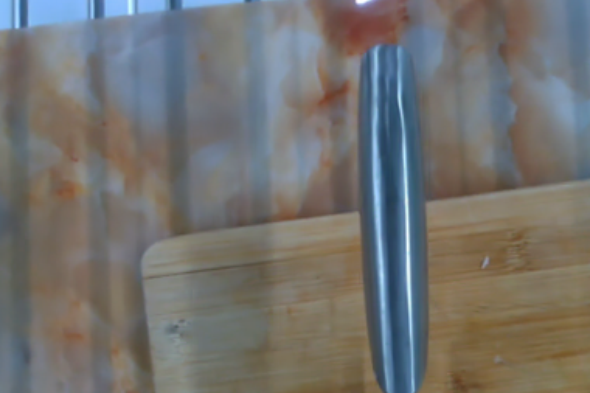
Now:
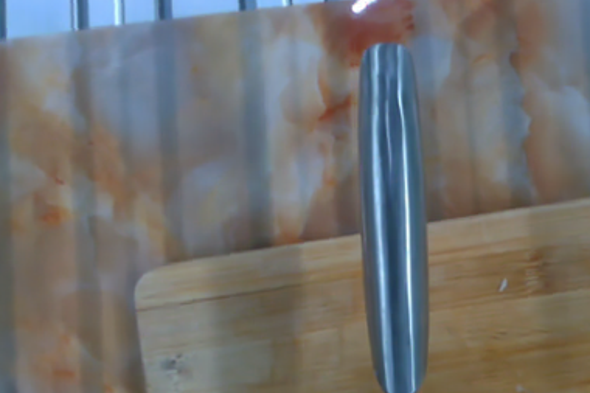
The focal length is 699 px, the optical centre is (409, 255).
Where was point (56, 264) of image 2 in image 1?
[70, 235]
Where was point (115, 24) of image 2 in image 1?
[129, 12]
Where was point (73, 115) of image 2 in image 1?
[88, 97]
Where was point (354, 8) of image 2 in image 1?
[353, 1]
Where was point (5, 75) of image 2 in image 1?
[26, 58]
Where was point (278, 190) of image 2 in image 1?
[277, 170]
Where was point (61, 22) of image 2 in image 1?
[78, 9]
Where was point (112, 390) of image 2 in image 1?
[118, 353]
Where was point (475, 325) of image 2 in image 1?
[458, 299]
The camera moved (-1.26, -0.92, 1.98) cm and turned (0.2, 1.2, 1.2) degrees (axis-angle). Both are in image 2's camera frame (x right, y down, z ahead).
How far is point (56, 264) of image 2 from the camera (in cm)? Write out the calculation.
In image 1: (70, 235)
Lens distortion: small
Without the rotation = (70, 235) rotated by (-0.2, -1.2, -1.2) degrees = (51, 245)
Shift in y = 245 − 264 = -19 px
Pixels from centre = 245 − 255 = -10 px
Depth = (focal length × move down − pixels from centre × move ahead) ÷ shift = (699 × (-0.92) − (-10) × 1.98) ÷ (-19) = (-643.08 − (-19.8)) ÷ (-19) = -623.28 ÷ (-19) = 32.8 cm
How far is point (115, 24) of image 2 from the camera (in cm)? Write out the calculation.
In image 1: (129, 12)
Lens distortion: small
Without the rotation = (129, 12) rotated by (-0.2, -1.2, -1.2) degrees = (107, 19)
Shift in x = 107 − 115 = -8 px, too small to triangulate
Depth ≈ 33.2 cm
